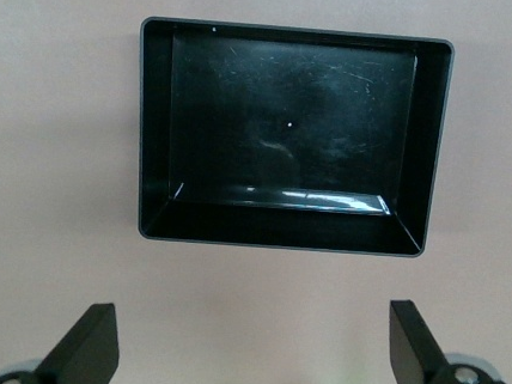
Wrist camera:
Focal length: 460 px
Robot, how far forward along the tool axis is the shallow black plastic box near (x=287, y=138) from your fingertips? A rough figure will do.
Approximately 17in
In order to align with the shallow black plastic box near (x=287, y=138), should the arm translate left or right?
Right
